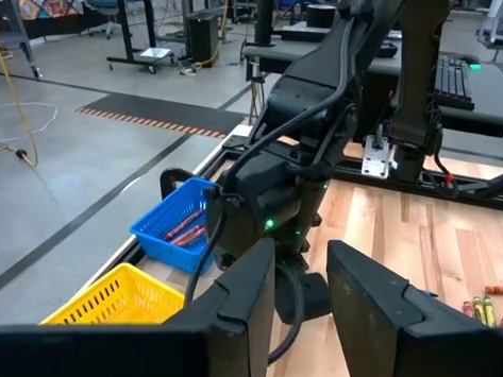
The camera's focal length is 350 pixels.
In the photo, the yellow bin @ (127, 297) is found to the left of the gripper.
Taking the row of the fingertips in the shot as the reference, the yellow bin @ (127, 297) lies below it.
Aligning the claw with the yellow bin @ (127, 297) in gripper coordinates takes 18.4 cm left and 20.3 cm down.
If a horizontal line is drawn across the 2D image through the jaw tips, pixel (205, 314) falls below it.
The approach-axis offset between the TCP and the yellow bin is 24.8 cm.
